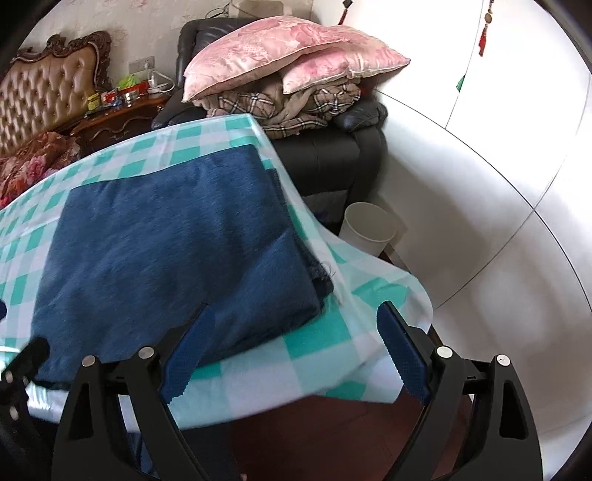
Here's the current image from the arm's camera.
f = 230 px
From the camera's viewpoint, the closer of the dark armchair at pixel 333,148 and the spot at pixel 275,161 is the spot at pixel 275,161.
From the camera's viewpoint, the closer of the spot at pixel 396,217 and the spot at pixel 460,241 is the spot at pixel 460,241.
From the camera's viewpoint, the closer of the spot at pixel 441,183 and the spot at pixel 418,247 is the spot at pixel 441,183.
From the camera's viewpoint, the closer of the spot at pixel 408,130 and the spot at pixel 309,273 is the spot at pixel 309,273.
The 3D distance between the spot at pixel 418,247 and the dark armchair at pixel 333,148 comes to 52.5 cm.
